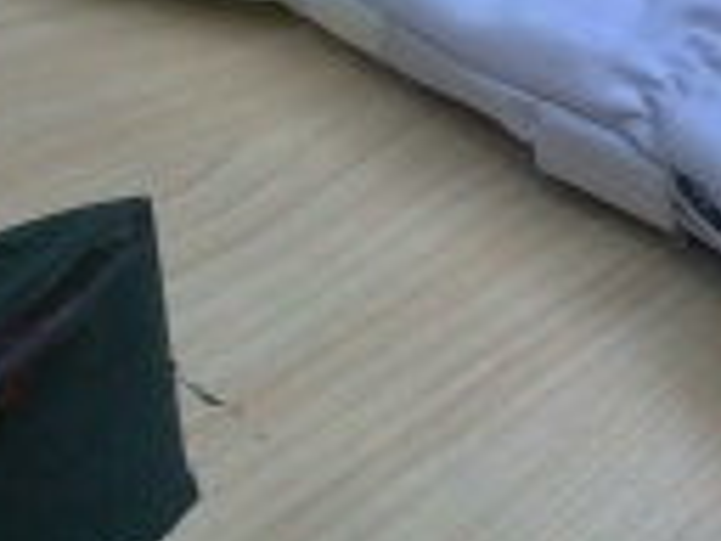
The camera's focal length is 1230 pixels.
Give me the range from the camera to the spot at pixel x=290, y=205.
around 20.9 cm

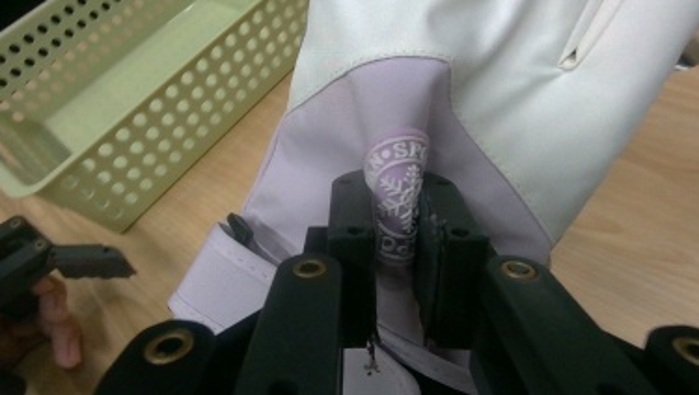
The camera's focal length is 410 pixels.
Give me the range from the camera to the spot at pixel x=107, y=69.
around 42.5 cm

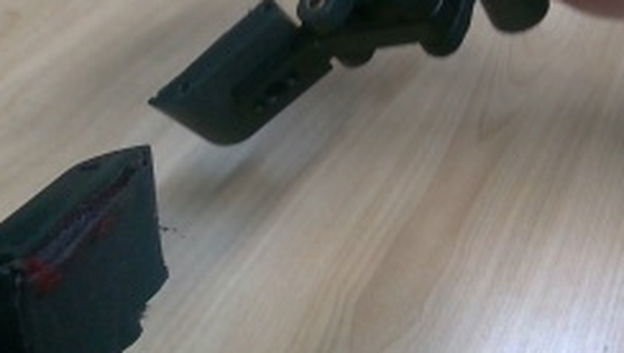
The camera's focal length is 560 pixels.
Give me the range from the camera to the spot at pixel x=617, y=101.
around 28.5 cm

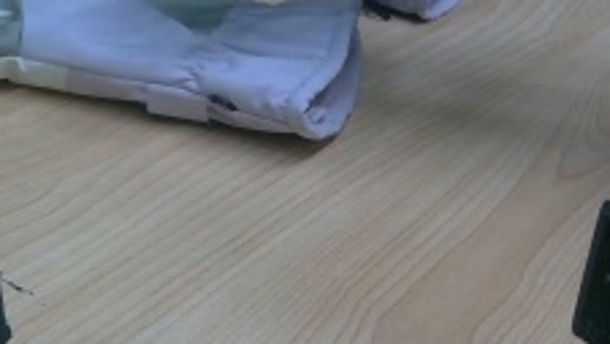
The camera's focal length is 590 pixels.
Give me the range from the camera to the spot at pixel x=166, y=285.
around 17.2 cm

